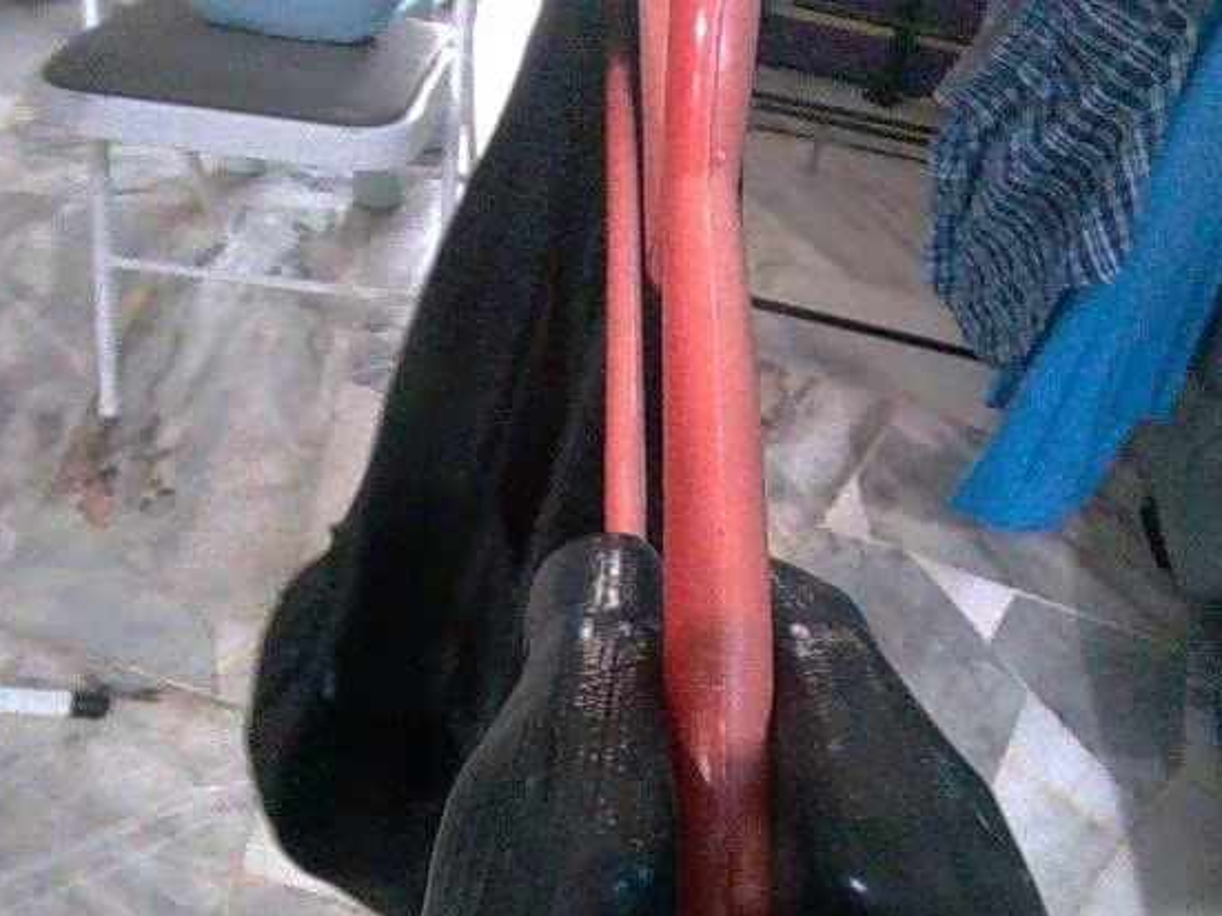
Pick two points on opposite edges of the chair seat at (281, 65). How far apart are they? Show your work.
Actual span ≈ 35.7 cm
Edges: (62, 48), (432, 78)
Span in the image = √((432 - 62)² + (78 - 48)²) = 371 px
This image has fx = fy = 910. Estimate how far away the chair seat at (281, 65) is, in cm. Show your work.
Depth = focal length · actual span / span in the image = 910 · 35.7 / 371 = 87.6 cm
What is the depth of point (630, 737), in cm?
6.2
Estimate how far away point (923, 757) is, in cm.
6.2
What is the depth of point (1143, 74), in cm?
72.6
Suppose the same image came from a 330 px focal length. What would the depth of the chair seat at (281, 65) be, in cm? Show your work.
Depth = focal length · actual span / span in the image = 330 · 35.7 / 371 = 31.8 cm
